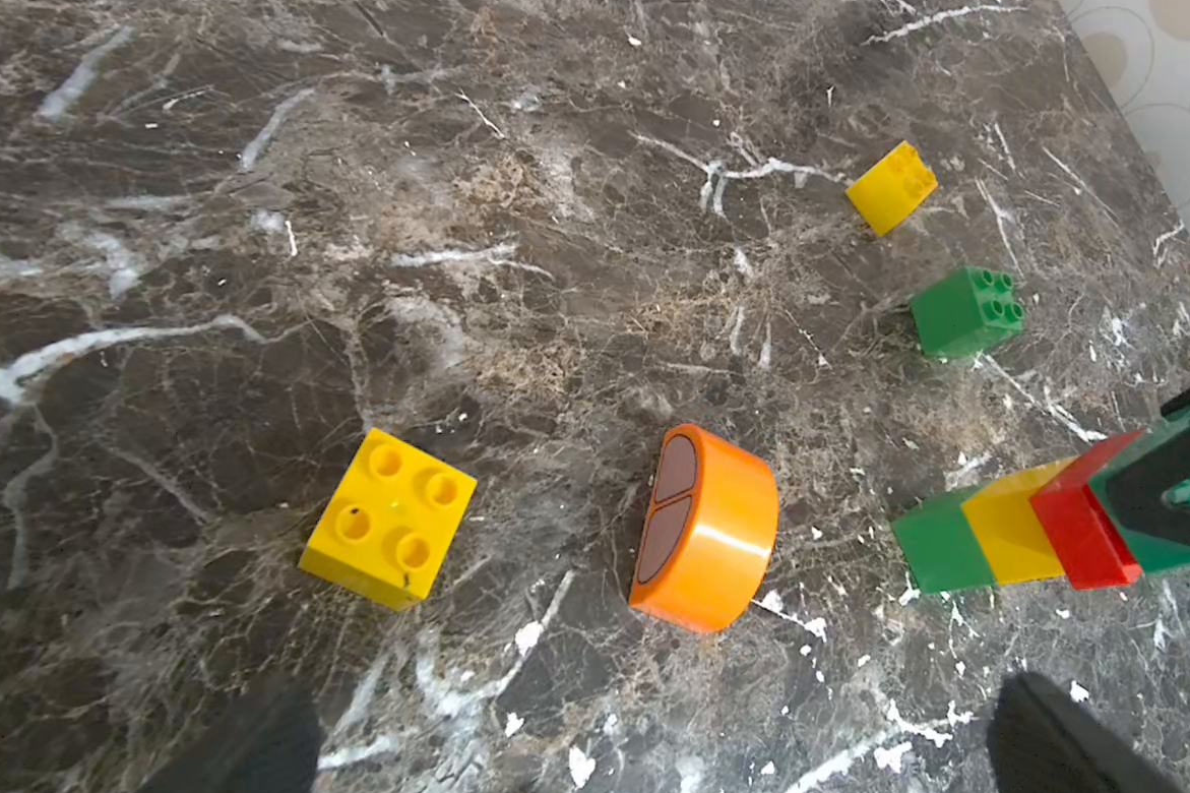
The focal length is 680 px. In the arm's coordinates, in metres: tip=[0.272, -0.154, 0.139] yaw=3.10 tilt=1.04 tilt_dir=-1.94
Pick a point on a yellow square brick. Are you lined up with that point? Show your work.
Yellow square brick: at (386, 515)
Going straight down, the gripper lands at: (434, 715)
Error right in the picture ≈ -0.027 m
Error up in the picture ≈ 0.043 m
Picture right, in the arm's axes = (cos(yaw), sin(yaw)) = (cos(3.10), sin(3.10)) = (-0.999, 0.042)
Picture up, in the arm's axes = (-sin(yaw), cos(yaw)) = (-0.042, -0.999)
Move = error right * picture right + error up * picture up = -0.027 * (-0.999, 0.042) + 0.043 * (-0.042, -0.999) = (0.025, -0.044) m
Target = tip + move = (0.272, -0.154) + (0.025, -0.044) = (0.297, -0.198) m
Length of the move = sqrt(0.025^2 + (-0.044)^2) = 0.051 m
Lined up (within 0.02 m)? 0.051 >= 0.02, so no
